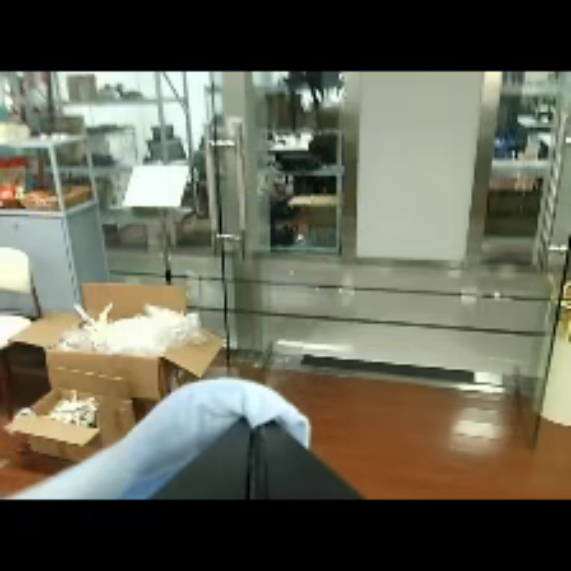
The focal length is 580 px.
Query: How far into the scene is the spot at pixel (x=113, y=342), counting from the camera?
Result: 2.287 meters
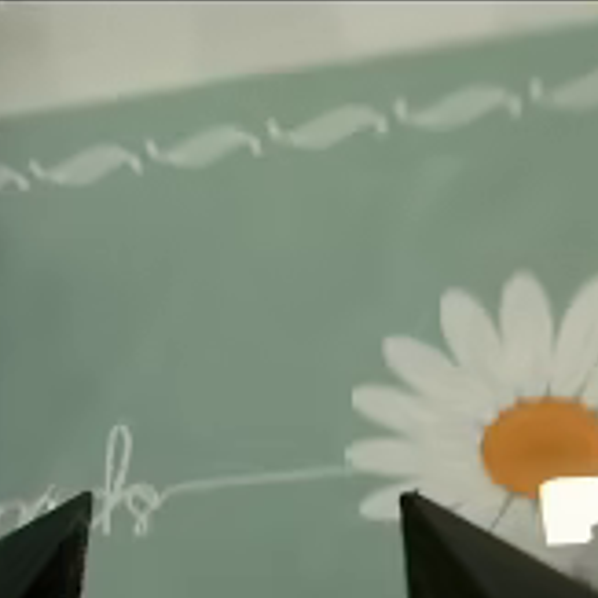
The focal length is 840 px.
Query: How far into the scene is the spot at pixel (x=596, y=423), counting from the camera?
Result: 0.278 meters
